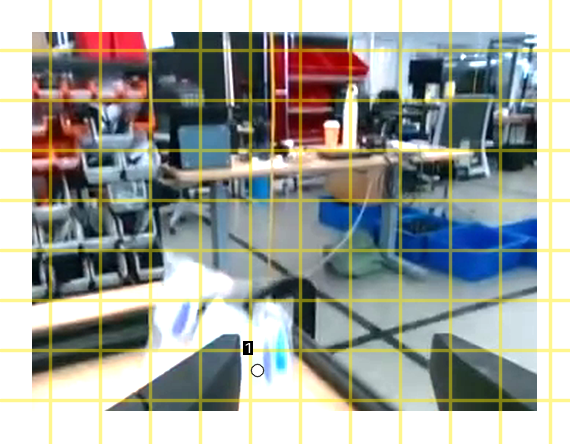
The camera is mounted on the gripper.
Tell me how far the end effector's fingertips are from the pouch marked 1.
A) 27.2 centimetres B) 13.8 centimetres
B
